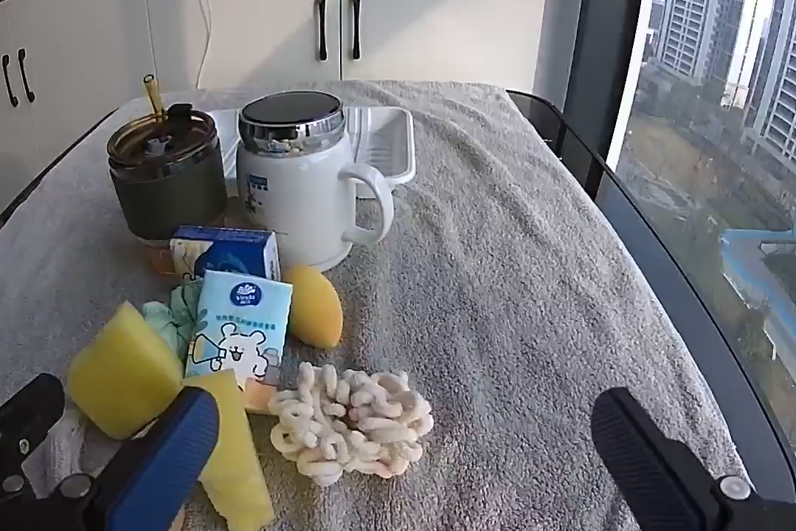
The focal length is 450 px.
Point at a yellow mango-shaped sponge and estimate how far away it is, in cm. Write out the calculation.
Location: (318, 315)
Endpoints: (310, 267), (320, 349)
Size in the image = sqrt((320 - 310)^2 + (349 - 267)^2) = 83 px
Physical size ≈ 5.3 cm
Depth = focal length * physical size / size in the image = 450 * 5.3 / 83 = 28.7 cm
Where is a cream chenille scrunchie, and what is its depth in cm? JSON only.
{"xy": [351, 426], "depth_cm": 21.7}
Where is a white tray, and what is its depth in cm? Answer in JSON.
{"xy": [388, 145], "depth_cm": 51.6}
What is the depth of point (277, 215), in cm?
30.2
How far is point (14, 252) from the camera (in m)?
0.346
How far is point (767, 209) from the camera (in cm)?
107.4
